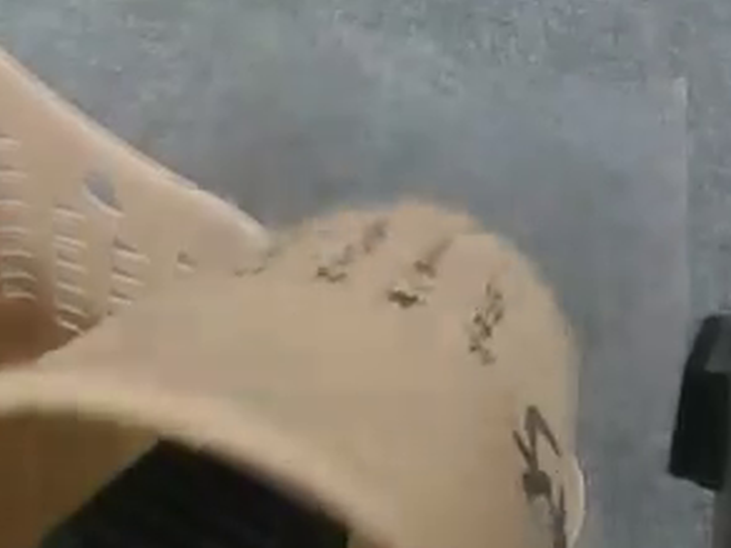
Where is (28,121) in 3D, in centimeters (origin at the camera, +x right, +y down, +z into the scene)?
(-6.5, -3.0, 22.6)

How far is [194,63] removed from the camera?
39.9 cm

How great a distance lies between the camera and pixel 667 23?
452 millimetres

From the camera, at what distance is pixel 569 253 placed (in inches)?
15.89

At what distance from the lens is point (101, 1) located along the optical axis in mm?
400

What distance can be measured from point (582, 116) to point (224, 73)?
135 millimetres

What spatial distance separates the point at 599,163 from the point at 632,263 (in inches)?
1.62

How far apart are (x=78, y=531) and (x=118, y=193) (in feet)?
0.477

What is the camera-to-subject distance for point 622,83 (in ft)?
1.427

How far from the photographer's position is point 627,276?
1.330ft

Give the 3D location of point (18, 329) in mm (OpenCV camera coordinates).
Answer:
(-90, 14, 313)

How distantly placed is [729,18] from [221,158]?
0.226m

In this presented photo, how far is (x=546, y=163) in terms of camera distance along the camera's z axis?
1.361 feet

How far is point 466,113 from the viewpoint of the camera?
1.363 feet

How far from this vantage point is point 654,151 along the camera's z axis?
0.427 metres

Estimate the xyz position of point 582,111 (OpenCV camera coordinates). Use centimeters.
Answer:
(8.3, -6.2, 42.7)

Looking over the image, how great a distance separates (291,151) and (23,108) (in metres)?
0.176
